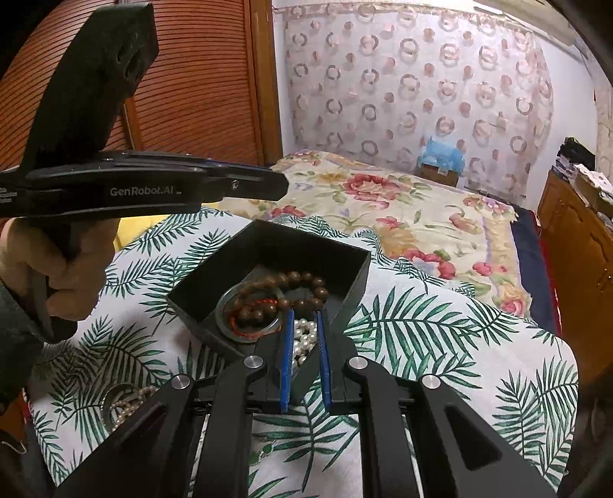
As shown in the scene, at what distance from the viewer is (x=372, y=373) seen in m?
0.073

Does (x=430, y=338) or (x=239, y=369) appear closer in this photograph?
(x=239, y=369)

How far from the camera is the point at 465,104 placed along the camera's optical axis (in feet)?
3.871

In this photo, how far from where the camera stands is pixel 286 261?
0.816ft

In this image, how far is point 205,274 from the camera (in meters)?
0.205

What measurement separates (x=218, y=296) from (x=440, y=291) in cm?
23.2

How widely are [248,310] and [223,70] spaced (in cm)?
117.4

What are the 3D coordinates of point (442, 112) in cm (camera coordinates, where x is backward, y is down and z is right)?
(-133.2, -112.5, 105.5)

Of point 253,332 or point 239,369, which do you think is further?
point 253,332

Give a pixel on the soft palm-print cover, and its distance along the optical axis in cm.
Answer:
(441, 345), 17.8 cm

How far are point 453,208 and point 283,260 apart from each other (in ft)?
3.238

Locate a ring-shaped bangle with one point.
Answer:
(226, 307)

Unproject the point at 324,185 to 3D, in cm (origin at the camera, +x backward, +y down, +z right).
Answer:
(-108.6, -34.7, 9.2)

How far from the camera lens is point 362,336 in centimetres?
19.8

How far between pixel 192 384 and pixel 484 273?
0.807 metres

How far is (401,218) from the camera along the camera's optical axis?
857 mm

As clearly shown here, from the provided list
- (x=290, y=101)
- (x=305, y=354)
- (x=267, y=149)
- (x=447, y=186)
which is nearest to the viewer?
(x=305, y=354)

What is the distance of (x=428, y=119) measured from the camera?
1427mm

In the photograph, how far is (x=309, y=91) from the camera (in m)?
1.735

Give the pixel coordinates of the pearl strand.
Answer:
(303, 337)

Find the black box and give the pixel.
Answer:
[347,284]
